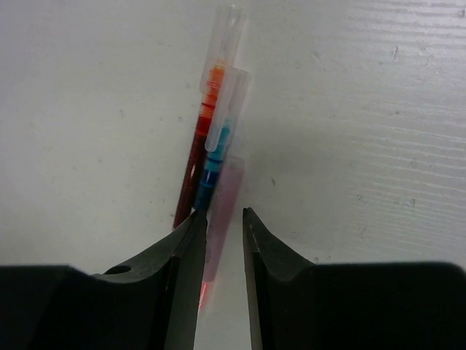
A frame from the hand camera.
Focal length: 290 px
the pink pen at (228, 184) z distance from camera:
166 mm
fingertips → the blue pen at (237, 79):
71 mm
